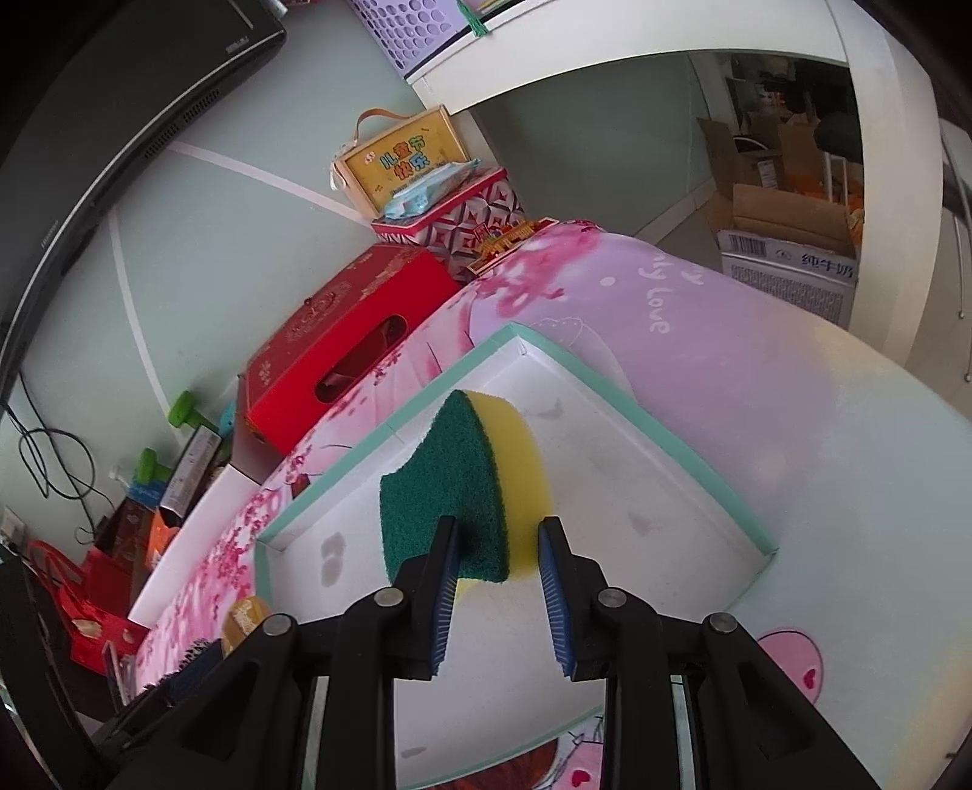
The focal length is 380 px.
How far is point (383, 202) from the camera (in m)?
0.517
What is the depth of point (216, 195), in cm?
42.1
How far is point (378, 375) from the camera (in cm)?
37.7
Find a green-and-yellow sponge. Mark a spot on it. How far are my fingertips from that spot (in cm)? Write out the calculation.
Where the fingertips would meet: pixel (495, 531), depth ≈ 12.9 cm
Green-and-yellow sponge: pixel (477, 465), depth ≈ 12.1 cm
Forward = object depth − fingertip depth = 12.1 − 12.9 = -0.8 cm
Right of the fingertips ≈ -0.6 cm
Down from the fingertips ≈ -2.5 cm
Straight-line distance = √(forward² + right² + down²) = √((-0.8)² + (-0.6)² + (-2.5)²) = 2.7 cm
